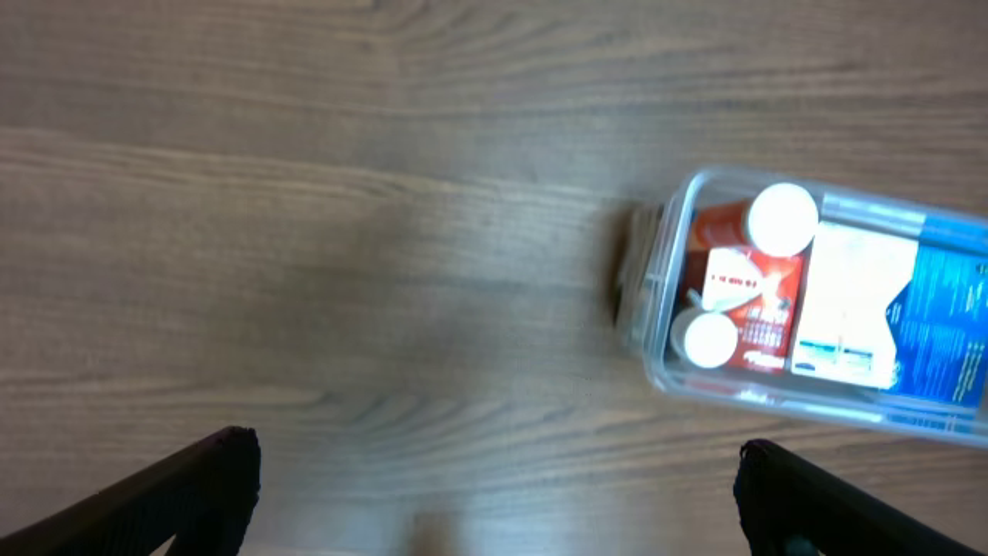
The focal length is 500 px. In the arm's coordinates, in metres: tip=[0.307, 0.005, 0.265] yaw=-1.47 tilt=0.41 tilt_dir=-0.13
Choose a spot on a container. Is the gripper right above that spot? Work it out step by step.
Container: at (791, 394)
Spot straight below the gripper: (457, 304)
Error right in the image: about 0.209 m
Error up in the image: about -0.049 m
Image right, in the arm's axes = (cos(yaw), sin(yaw)) = (cos(-1.47), sin(-1.47)) = (0.101, -0.995)
Image up, in the arm's axes = (-sin(yaw), cos(yaw)) = (0.995, 0.101)
Move = error right * image right + error up * image up = 0.209 * (0.101, -0.995) + (-0.049) * (0.995, 0.101) = (-0.028, -0.213) m
New position = tip + move = (0.307, 0.005) + (-0.028, -0.213) = (0.279, -0.208) m
Distance to move = sqrt((-0.028)^2 + (-0.213)^2) = 0.215 m
Lined up (within 0.02 m)? 0.215 >= 0.02, so no
